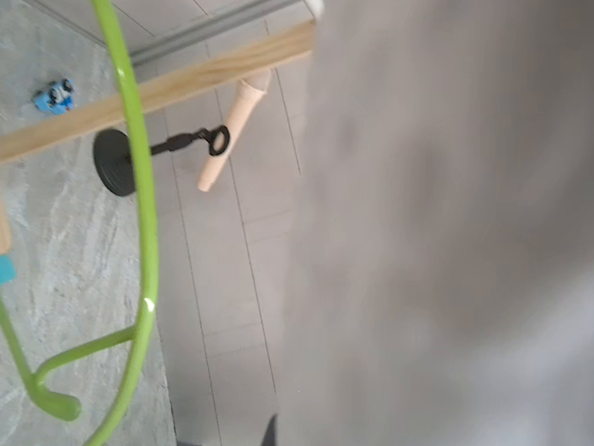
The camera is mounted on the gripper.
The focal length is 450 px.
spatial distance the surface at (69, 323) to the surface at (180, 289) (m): 0.260
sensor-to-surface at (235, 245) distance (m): 0.853
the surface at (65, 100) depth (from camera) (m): 0.687
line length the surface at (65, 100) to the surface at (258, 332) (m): 0.487
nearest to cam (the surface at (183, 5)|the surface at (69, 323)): surface at (69, 323)
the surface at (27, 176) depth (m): 0.608
